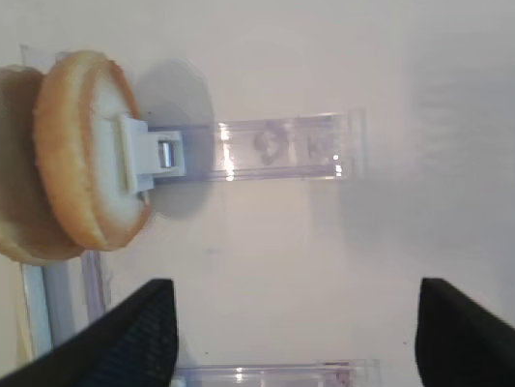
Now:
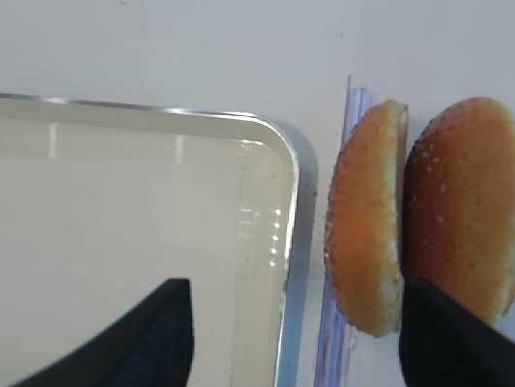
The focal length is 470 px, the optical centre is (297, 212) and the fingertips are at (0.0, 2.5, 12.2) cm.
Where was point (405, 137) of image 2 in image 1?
[25, 94]
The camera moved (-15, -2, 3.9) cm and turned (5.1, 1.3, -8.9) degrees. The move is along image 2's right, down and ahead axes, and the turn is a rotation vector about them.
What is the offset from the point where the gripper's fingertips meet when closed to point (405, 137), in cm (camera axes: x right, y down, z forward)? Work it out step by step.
Same point in image 1: (25, 94)
Lens distortion: small
With the camera's turn undone = (25, 94) rotated by (-5.1, -1.3, 8.9) degrees = (35, 95)
Parallax in x = 35 − 405 = -370 px
Pixels from centre = 35 − 297 = -262 px
Depth = (focal length × move right − pixels from centre × move ahead) ÷ parallax = (470 × (-15) − (-262) × 3.9) ÷ (-370) = (-7050 − (-1021.8)) ÷ (-370) = -6028.2 ÷ (-370) = 16.3 cm
Right of the camera = (x − centre x) × depth ÷ focal length = (405 − 297) × 16.3 ÷ 470 = 3.7 cm
Down from the camera = (y − centre y) × depth ÷ focal length = (137 − 212) × 16.3 ÷ 470 = -2.6 cm
Offset = (right, down, depth) − fingertips = (3.7, -2.6, 16.3) − (0.0, 2.5, 12.2) = (3.7, -5.1, 4.1) cm
If I closed now, would that point be between the fingertips? no
